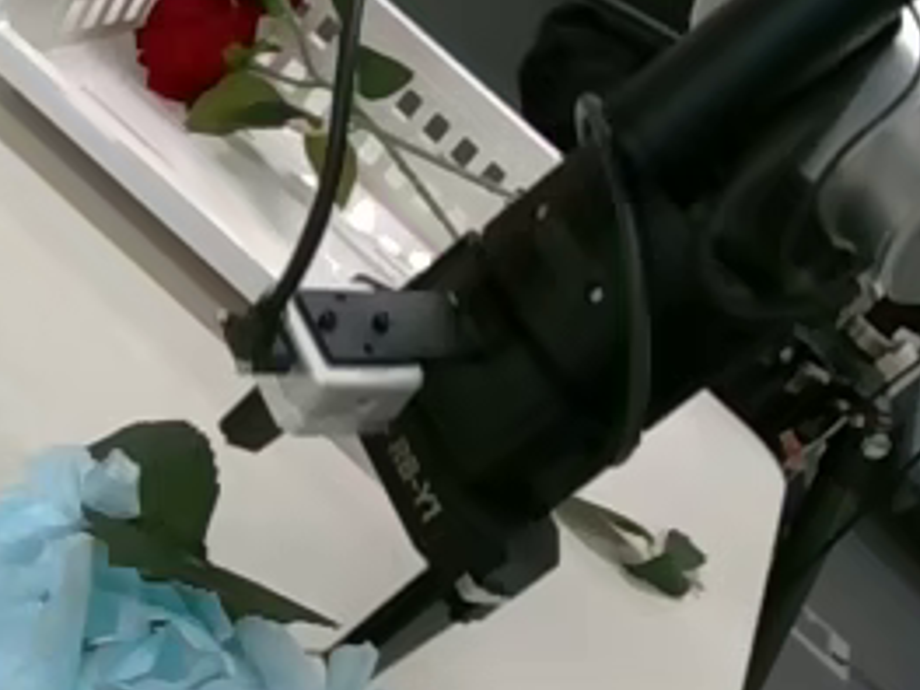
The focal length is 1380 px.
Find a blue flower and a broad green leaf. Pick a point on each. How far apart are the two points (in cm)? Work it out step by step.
Blue flower: at (5, 607), depth ≈ 42.2 cm
Broad green leaf: at (236, 99), depth ≈ 83.6 cm
Difference in the image plane ≈ 22.2 cm
Depth difference = 83.6 − 42.2 = 41.4 cm
Total distance = √(difference in the image plane² + depth difference²) = √(22.2² + 41.4²) = 47.0 cm
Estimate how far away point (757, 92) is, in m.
0.381
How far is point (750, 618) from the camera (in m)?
0.869
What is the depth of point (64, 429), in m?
0.586
